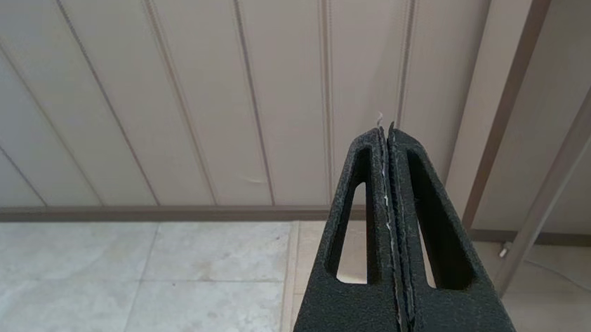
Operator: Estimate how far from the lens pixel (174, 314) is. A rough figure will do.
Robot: 80 cm
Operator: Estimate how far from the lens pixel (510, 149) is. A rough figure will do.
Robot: 70 cm
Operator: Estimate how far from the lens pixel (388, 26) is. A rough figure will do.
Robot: 61 cm
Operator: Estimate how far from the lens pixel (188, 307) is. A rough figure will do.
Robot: 81 cm
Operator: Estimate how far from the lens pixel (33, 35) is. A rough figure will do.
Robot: 66 cm
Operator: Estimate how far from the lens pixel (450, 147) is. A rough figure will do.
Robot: 75 cm
